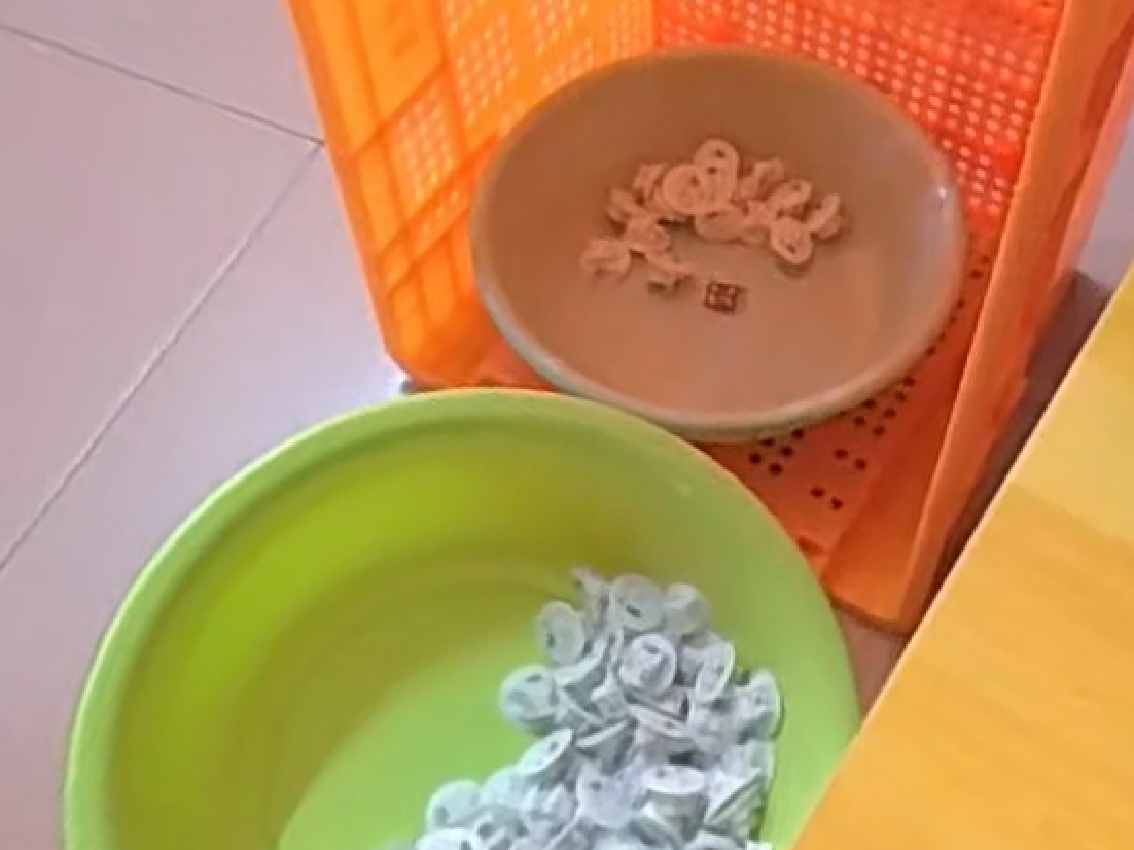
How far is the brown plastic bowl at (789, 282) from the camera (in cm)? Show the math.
Edge pixels: (470, 244), (966, 244)
Real span ~ 32.1 cm
Span in the image = 966 - 470 = 496 px
Focal length ~ 1460 px
Depth = focal length * real span / span in the image = 1460 * 32.1 / 496 = 94.5 cm
